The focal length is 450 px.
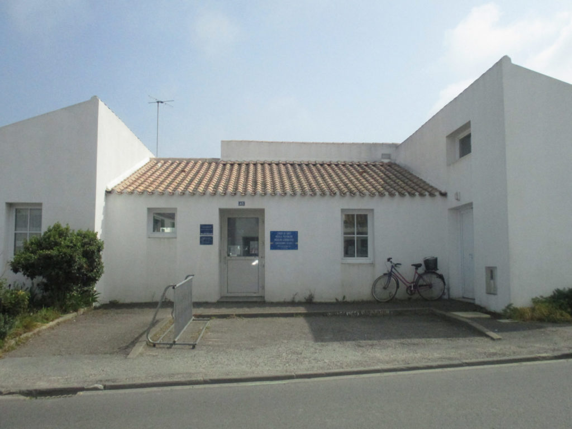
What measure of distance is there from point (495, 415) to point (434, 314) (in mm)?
6169

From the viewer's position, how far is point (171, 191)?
12250mm

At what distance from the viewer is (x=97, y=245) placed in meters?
10.8

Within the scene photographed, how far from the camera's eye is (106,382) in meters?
6.13

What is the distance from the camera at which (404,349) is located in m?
7.71

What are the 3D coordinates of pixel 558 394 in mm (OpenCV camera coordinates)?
(3206, 2117, 5234)

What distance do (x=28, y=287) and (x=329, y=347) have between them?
769 centimetres

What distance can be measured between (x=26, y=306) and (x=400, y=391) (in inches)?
293

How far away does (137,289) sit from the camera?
1201 cm

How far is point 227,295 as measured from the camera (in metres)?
12.8

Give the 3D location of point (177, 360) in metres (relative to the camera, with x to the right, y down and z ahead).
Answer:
(-1.73, 2.34, 7.12)

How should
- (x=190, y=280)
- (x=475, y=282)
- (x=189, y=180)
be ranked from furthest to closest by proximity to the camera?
(x=189, y=180), (x=475, y=282), (x=190, y=280)

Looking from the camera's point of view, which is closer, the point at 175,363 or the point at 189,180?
the point at 175,363

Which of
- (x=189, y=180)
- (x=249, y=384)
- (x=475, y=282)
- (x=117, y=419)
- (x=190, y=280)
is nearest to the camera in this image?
(x=117, y=419)

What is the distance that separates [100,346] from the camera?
26.2ft

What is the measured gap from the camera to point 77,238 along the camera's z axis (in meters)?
10.4

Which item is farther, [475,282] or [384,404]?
[475,282]

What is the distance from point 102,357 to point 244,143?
1169cm

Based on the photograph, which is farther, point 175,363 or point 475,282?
point 475,282

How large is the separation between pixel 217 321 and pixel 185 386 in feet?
13.2

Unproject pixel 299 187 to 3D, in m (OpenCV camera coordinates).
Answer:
(0.40, -0.77, 12.98)

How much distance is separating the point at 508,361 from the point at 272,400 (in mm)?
3933

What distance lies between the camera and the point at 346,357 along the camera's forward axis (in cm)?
726
